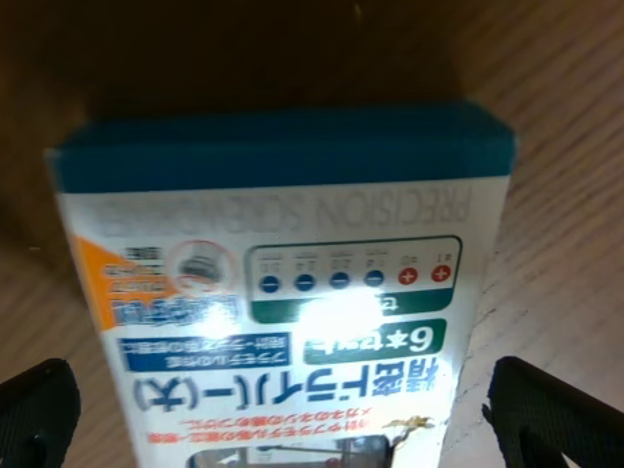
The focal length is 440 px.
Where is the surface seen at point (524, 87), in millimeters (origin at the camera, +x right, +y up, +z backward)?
(41, 29, -89)

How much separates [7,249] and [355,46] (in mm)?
87

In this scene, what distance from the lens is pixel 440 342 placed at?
91 mm

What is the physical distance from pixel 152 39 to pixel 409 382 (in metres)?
0.085

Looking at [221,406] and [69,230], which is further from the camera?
[221,406]

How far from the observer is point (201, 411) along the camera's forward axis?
0.092 meters

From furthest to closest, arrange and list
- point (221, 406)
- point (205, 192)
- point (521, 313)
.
point (521, 313) → point (221, 406) → point (205, 192)

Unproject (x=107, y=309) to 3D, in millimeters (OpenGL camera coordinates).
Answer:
(-38, -14, -78)

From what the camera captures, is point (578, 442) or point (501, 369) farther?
point (501, 369)

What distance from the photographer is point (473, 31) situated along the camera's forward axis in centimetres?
8.3

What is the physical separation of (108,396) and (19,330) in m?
0.031

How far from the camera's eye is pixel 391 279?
3.20 inches

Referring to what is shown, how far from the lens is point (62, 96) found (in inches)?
3.16

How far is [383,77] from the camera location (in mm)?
85

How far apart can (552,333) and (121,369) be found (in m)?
0.109

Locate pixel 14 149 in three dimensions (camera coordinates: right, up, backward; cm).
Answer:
(-6.1, 1.7, -8.4)

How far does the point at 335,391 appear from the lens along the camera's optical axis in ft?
0.306

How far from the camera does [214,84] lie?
82mm

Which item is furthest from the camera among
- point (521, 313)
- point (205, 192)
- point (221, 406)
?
point (521, 313)

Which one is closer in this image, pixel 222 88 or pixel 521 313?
pixel 222 88

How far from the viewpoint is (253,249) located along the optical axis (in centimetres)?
7.5

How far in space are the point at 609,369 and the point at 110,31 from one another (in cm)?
15.2
